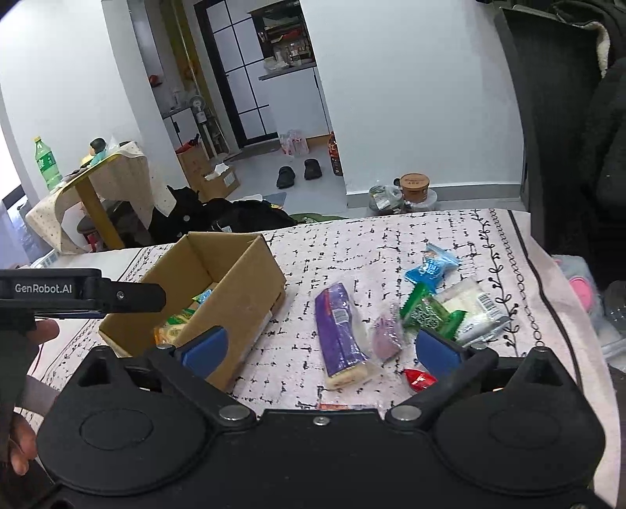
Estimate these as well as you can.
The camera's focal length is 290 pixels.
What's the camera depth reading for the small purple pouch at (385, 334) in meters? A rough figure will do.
0.26m

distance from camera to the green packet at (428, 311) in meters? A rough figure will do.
0.26m

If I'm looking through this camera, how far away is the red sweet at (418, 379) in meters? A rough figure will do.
0.22m

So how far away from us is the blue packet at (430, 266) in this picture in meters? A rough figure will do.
0.33m

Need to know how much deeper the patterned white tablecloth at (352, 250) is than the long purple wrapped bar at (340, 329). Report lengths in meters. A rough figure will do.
0.13m

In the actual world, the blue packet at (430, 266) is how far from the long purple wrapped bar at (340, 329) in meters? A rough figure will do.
0.13m

